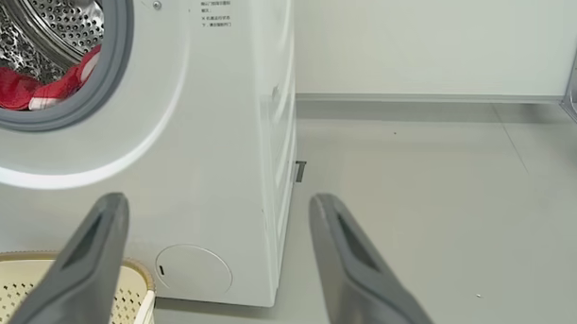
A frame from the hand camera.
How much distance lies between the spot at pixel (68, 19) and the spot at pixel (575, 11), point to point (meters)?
0.894 meters
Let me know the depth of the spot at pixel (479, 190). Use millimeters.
894 millimeters
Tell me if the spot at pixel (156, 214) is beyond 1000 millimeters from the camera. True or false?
False
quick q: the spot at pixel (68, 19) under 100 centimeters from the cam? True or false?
True
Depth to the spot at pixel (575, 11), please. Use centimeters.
94.1 centimeters
